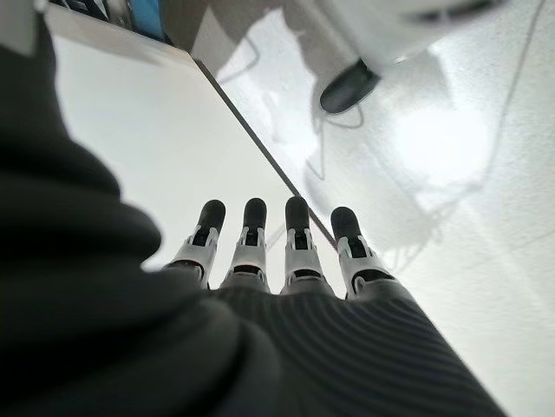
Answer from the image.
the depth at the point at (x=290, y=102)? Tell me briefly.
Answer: Somewhere near 60.4 centimeters.
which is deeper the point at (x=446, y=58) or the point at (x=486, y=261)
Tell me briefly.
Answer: Probably the point at (x=486, y=261).
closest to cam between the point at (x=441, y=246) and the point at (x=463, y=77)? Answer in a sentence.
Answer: Pretty sure it's the point at (x=463, y=77).
